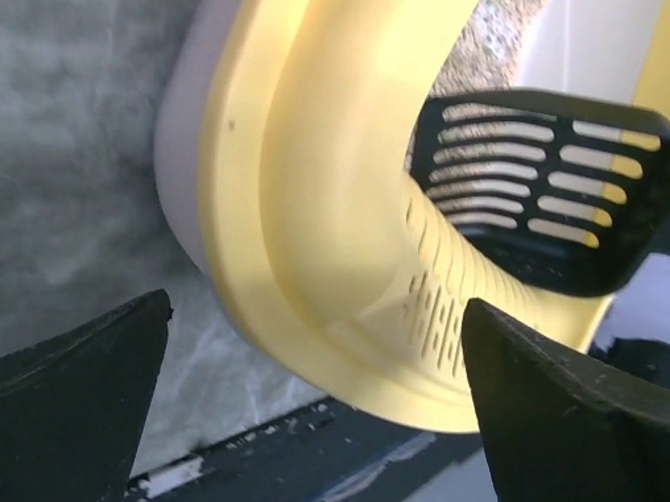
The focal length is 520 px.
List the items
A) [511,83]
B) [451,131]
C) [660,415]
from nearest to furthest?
[660,415] < [451,131] < [511,83]

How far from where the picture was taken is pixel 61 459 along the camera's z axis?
0.092 meters

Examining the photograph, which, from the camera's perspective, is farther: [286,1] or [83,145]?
[83,145]

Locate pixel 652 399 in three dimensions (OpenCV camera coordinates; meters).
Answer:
(0.047, 0.022, 0.076)

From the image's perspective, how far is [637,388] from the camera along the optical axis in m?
0.083

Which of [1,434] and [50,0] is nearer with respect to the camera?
[1,434]

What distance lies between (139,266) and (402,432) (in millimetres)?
243

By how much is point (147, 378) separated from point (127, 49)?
113 millimetres

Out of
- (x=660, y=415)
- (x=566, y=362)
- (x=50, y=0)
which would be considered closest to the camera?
(x=660, y=415)

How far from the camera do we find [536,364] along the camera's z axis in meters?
0.094

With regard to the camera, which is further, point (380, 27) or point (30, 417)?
point (380, 27)

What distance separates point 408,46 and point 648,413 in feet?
0.291

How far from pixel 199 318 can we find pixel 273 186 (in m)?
0.118

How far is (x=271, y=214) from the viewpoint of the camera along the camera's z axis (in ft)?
0.415

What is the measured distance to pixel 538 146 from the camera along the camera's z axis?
22.6 cm

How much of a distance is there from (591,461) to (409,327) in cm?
9.5

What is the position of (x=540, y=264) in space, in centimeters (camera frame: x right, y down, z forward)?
(10.6, 0.7, 26.7)

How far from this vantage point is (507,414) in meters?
0.109

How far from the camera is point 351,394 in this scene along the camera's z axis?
0.165 metres

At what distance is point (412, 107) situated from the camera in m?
0.127

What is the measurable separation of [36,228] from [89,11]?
0.072 m

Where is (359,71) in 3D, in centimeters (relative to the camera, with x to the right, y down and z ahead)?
(0.6, -4.0, 11.6)

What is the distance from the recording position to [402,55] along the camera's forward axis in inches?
4.67
